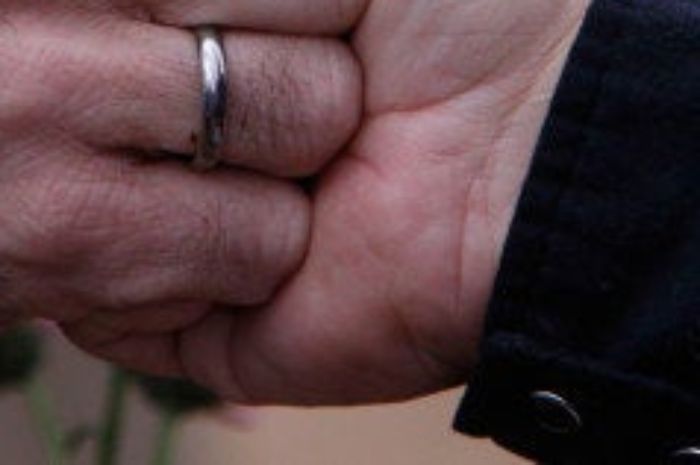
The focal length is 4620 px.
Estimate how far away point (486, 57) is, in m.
0.775
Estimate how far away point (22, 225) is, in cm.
75.8
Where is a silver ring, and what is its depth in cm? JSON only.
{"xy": [210, 98], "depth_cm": 76.0}
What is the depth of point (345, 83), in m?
0.776
